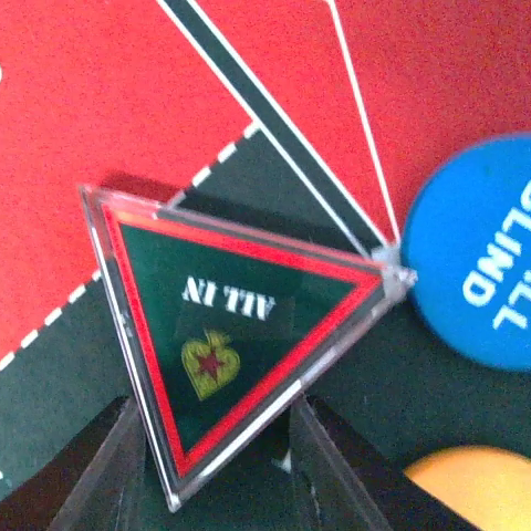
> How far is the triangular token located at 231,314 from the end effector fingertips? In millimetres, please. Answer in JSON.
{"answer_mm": 24}
